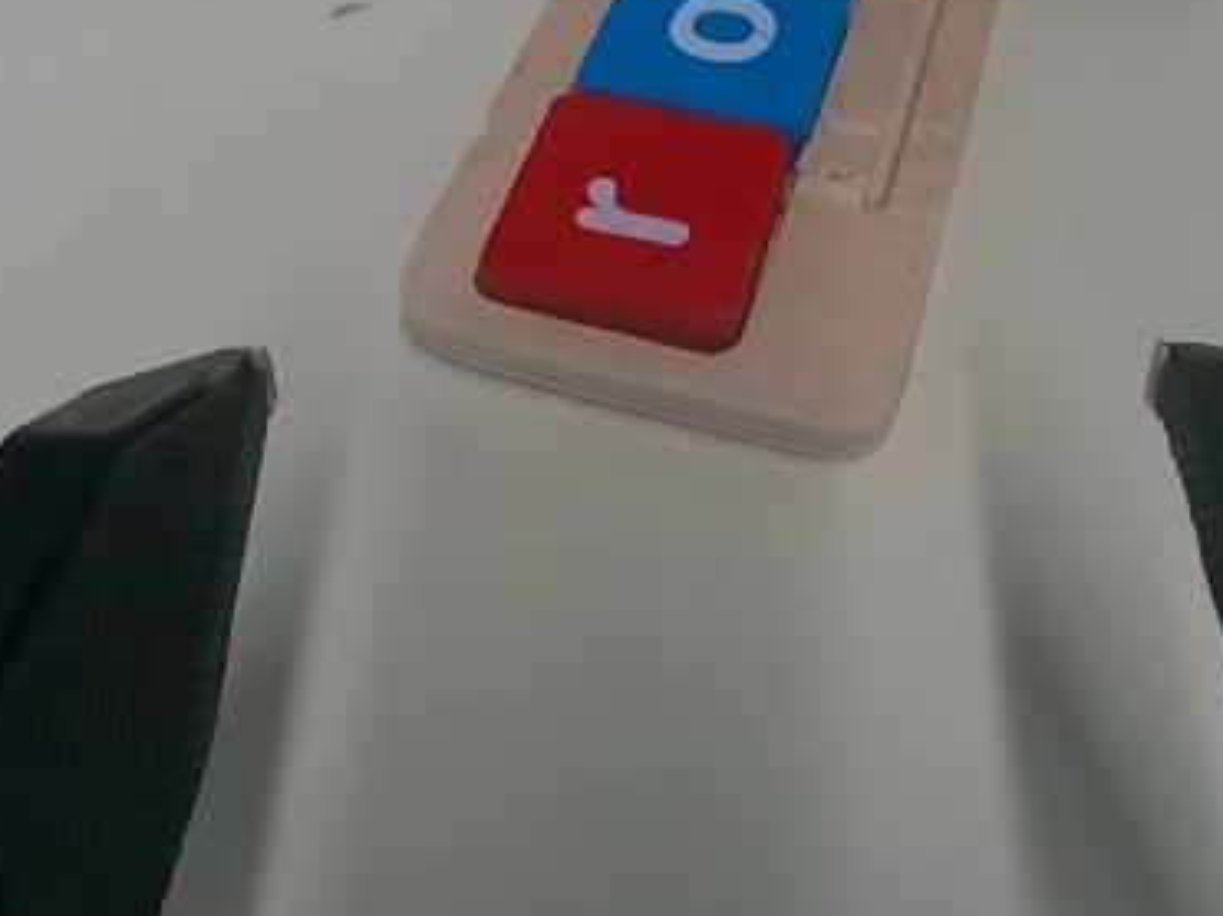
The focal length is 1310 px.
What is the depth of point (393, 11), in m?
0.192
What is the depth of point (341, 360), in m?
0.153
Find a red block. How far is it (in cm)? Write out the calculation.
Pixel: (644, 209)
Opposite edges: (516, 185), (765, 248)
Size in pixels = sqrt((765 - 516)^2 + (248 - 185)^2) = 257 px
Real size ≈ 3.0 cm
Distance from the camera = focal length * real size / size in pixels = 1310 * 3.0 / 257 = 15.3 cm
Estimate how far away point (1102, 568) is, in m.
0.133
